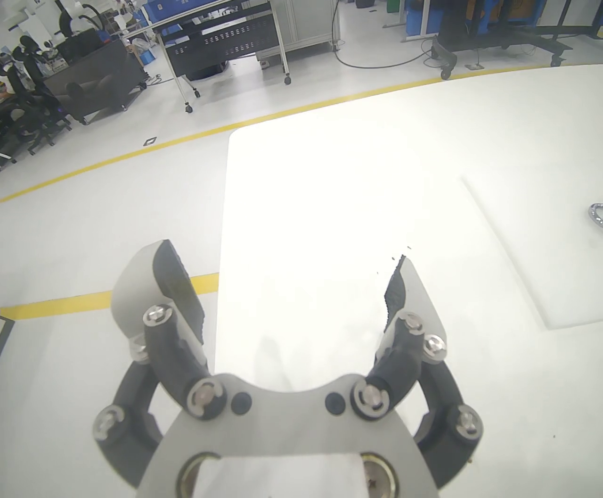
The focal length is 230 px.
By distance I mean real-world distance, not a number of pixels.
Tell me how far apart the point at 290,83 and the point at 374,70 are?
830mm

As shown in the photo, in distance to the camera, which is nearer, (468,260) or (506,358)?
(506,358)

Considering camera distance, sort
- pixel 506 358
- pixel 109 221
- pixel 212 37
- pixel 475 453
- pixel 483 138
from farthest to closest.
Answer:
pixel 212 37 → pixel 109 221 → pixel 483 138 → pixel 506 358 → pixel 475 453

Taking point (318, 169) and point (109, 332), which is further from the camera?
point (109, 332)

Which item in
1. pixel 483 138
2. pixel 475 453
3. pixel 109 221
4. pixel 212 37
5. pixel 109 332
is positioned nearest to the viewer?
pixel 475 453

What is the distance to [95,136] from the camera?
2.78 metres

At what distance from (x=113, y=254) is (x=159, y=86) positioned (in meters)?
3.37

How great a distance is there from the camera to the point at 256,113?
2.07 metres

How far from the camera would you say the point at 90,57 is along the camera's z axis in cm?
261.1

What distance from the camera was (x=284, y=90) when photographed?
7.257 ft

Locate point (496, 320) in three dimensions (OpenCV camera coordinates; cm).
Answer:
(19.3, 6.8, 20.2)

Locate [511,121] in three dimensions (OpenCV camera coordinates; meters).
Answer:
(0.354, -0.205, 0.333)

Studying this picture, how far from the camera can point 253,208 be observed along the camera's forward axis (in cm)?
33.6

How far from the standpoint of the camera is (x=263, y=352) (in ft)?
0.76

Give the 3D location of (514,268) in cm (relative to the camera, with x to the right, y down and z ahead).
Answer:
(23.0, 2.0, 22.1)

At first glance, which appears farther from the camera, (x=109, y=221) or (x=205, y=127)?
(x=205, y=127)

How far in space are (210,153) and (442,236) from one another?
77.92 inches

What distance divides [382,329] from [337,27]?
11.057 ft

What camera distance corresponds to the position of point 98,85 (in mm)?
2853

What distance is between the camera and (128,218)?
1605mm

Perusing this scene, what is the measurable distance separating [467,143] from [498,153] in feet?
0.14

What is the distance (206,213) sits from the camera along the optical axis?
1448 mm

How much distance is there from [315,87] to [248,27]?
0.85m
